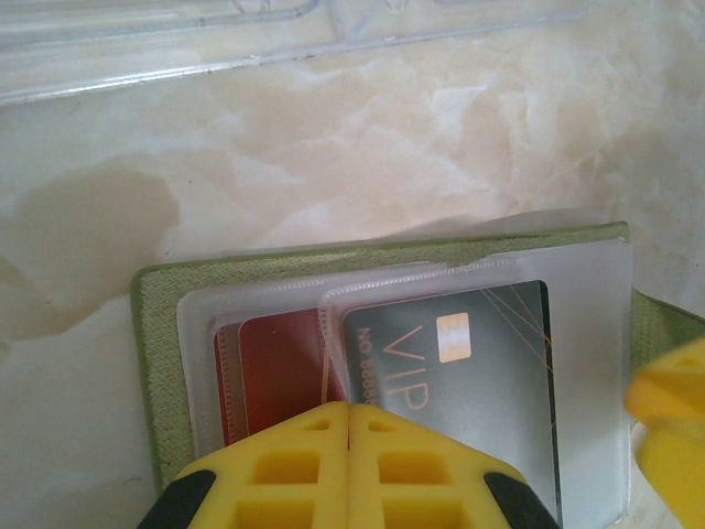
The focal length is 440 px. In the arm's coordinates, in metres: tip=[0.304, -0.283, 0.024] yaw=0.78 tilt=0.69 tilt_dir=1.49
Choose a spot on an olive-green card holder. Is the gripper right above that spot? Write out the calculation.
Olive-green card holder: pixel (152, 331)
Going straight down, the gripper lands at: (325, 411)
Offset right in the picture ~ -0.038 m
Offset up in the picture ~ 0.022 m
Picture right, in the arm's axes = (cos(yaw), sin(yaw)) = (cos(0.78), sin(0.78)) = (0.711, 0.703)
Picture up, in the arm's axes = (-sin(yaw), cos(yaw)) = (-0.703, 0.711)
Move = offset right * picture right + offset up * picture up = -0.038 * (0.711, 0.703) + 0.022 * (-0.703, 0.711) = (-0.042, -0.011) m
Goal = tip + move = (0.304, -0.283) + (-0.042, -0.011) = (0.262, -0.294) m
Distance to move = sqrt((-0.042)**2 + (-0.011)**2) = 0.043 m
Lined up (within 0.02 m)? 0.043 >= 0.02, so no
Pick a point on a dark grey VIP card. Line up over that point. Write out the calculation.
Dark grey VIP card: pixel (464, 364)
Going straight down, the gripper lands at: (325, 411)
Offset right in the picture ~ 0.035 m
Offset up in the picture ~ 0.009 m
Picture right, in the arm's axes = (cos(yaw), sin(yaw)) = (cos(0.78), sin(0.78)) = (0.711, 0.703)
Picture up, in the arm's axes = (-sin(yaw), cos(yaw)) = (-0.703, 0.711)
Move = offset right * picture right + offset up * picture up = 0.035 * (0.711, 0.703) + 0.009 * (-0.703, 0.711) = (0.019, 0.031) m
Goal = tip + move = (0.304, -0.283) + (0.019, 0.031) = (0.323, -0.252) m
Distance to move = sqrt(0.019**2 + 0.031**2) = 0.036 m
Lined up before the move (within 0.02 m)? 0.036 >= 0.02, so no
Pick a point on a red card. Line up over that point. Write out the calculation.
Red card: pixel (275, 364)
Going straight down, the gripper lands at: (325, 411)
Offset right in the picture ~ -0.015 m
Offset up in the picture ~ 0.013 m
Picture right, in the arm's axes = (cos(yaw), sin(yaw)) = (cos(0.78), sin(0.78)) = (0.711, 0.703)
Picture up, in the arm's axes = (-sin(yaw), cos(yaw)) = (-0.703, 0.711)
Move = offset right * picture right + offset up * picture up = -0.015 * (0.711, 0.703) + 0.013 * (-0.703, 0.711) = (-0.020, -0.001) m
Goal = tip + move = (0.304, -0.283) + (-0.020, -0.001) = (0.284, -0.284) m
Distance to move = sqrt((-0.020)**2 + (-0.001)**2) = 0.02002 m
Lined up before the move (within 0.02 m)? 0.02002 >= 0.02, so no
